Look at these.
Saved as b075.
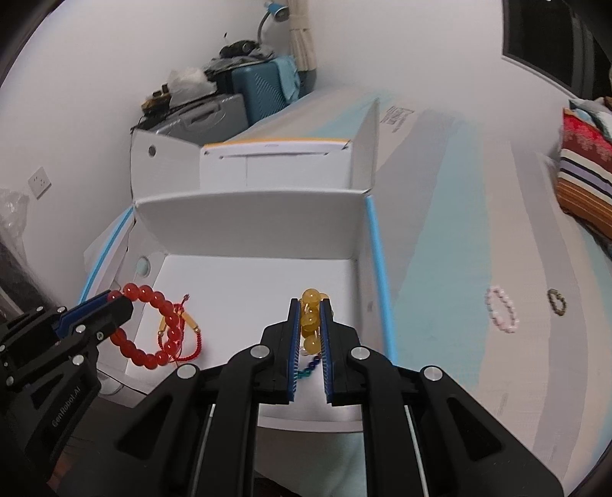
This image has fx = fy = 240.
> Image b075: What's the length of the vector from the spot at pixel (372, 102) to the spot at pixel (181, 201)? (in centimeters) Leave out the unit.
99.2
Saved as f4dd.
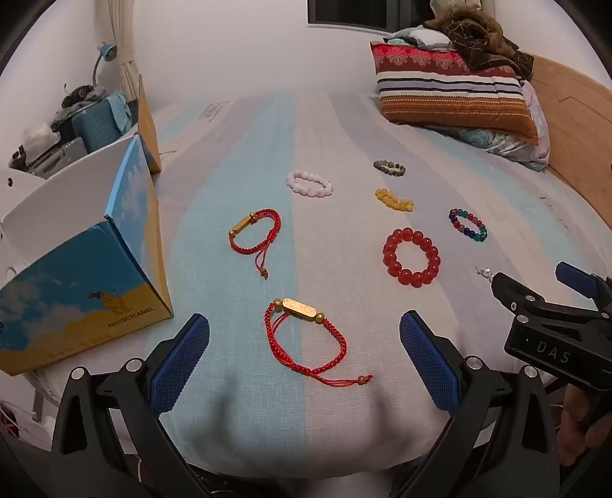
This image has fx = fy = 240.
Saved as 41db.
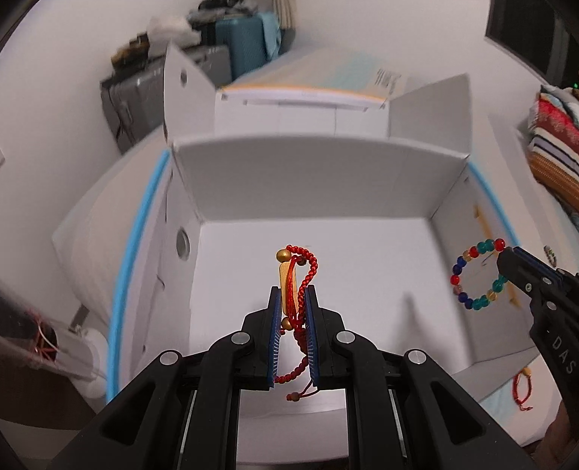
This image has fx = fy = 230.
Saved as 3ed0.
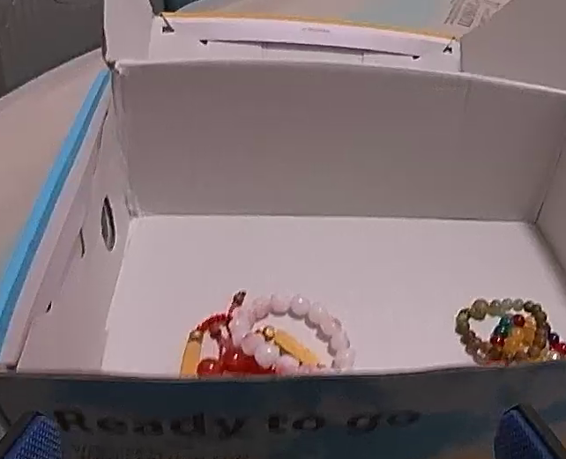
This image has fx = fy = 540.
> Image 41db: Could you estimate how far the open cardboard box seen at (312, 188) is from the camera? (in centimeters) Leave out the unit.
24.9
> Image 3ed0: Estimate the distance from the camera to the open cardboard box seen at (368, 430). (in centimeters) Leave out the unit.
17.8
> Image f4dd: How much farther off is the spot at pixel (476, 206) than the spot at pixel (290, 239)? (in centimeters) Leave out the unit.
6.5
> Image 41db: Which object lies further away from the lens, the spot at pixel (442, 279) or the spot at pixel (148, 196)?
spot at pixel (442, 279)
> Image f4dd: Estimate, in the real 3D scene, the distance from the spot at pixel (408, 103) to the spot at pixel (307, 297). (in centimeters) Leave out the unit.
85.0
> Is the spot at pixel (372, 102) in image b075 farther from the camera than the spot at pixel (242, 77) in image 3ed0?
Yes
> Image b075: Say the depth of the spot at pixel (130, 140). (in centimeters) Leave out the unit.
67.0
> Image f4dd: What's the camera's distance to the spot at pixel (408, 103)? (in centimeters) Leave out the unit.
68.3
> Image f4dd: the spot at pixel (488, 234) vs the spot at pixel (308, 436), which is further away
spot at pixel (488, 234)
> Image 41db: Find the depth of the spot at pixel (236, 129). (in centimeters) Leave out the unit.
38.7
